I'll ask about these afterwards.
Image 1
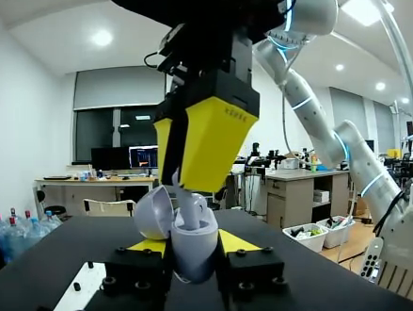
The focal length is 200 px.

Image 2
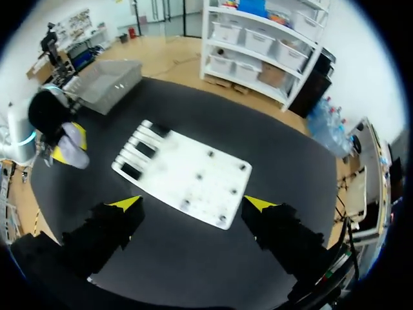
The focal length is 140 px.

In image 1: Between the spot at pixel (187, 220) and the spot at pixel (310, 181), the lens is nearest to the spot at pixel (187, 220).
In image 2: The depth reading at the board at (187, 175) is 0.9 ft.
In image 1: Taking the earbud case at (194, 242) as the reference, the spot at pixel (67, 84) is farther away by 8.2 ft.
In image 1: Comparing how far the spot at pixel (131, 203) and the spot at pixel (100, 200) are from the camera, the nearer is the spot at pixel (131, 203).
